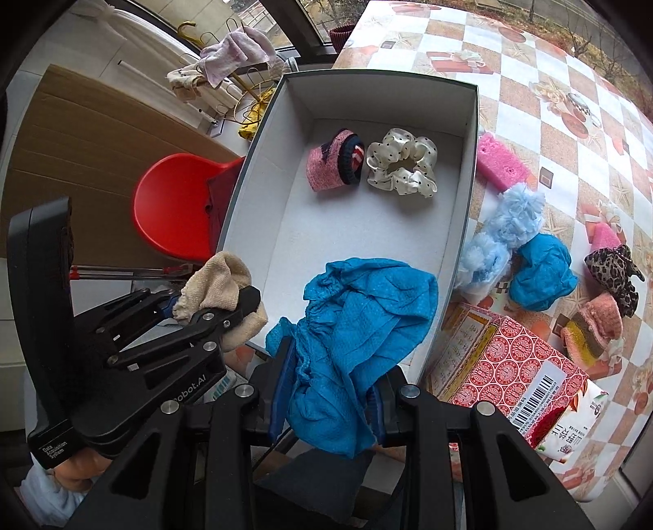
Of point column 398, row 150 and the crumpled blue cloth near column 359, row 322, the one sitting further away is point column 398, row 150.
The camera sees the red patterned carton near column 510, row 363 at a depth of 98mm.
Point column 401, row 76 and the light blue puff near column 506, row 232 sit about 177mm from each other.
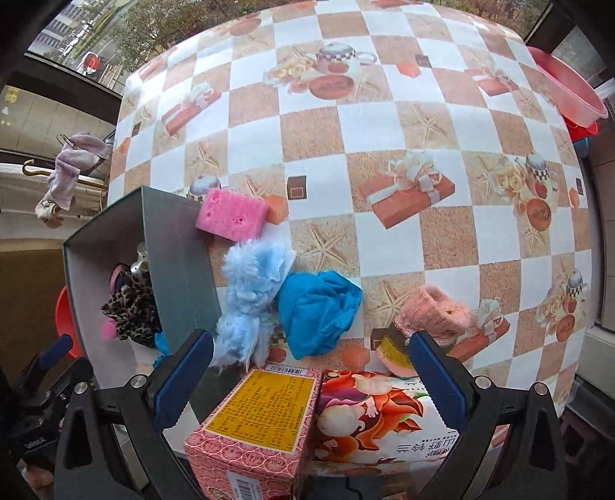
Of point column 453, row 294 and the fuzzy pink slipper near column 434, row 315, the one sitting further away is point column 453, row 294.
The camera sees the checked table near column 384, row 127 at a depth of 213mm.
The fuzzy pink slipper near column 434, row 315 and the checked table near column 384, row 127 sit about 193mm from each other.
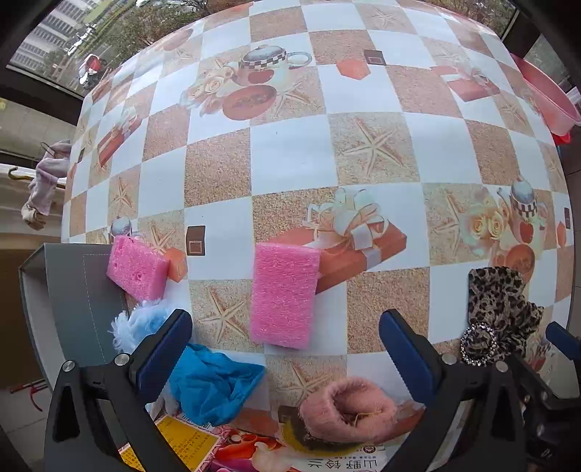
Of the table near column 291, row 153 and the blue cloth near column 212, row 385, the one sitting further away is the table.
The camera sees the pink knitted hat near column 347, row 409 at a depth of 123mm.
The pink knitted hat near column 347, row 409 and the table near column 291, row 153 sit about 195mm from each other.
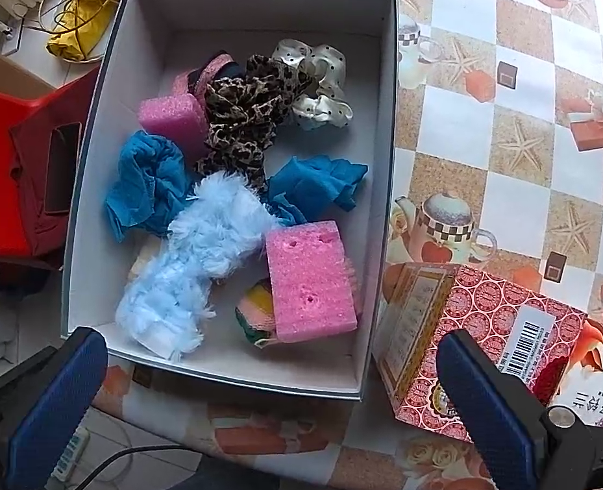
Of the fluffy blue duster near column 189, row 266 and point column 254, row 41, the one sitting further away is point column 254, row 41.
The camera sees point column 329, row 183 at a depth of 254mm.
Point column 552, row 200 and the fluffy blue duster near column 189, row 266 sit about 304mm from each other.
